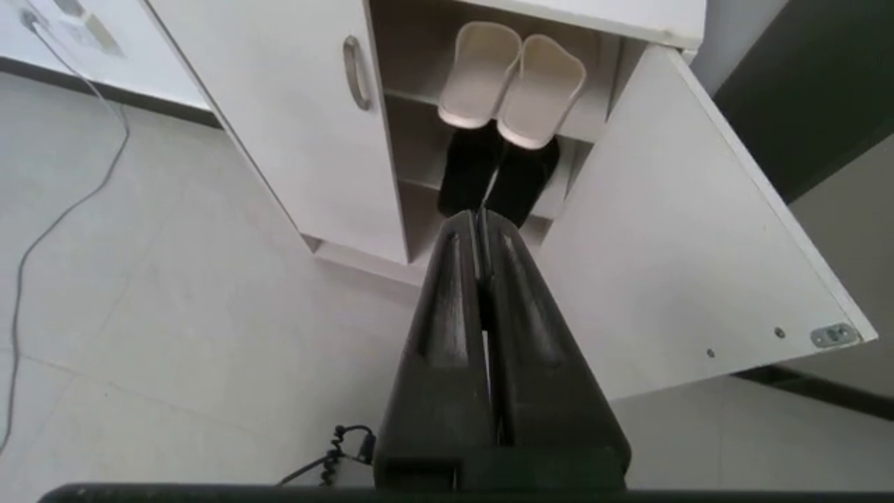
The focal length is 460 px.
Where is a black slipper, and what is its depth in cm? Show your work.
Location: (477, 144)
Edge pixels: (446, 164), (492, 173)
Size in pixels = sqrt((492 - 446)^2 + (173 - 164)^2) = 47 px
True size: about 8.7 cm
Distance = focal length * true size / size in pixels = 460 * 8.7 / 47 = 85.1 cm
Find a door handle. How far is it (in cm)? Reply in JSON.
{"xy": [352, 46], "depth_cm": 47.9}
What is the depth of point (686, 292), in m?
0.449
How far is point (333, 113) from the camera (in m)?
0.606
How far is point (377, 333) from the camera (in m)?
1.184
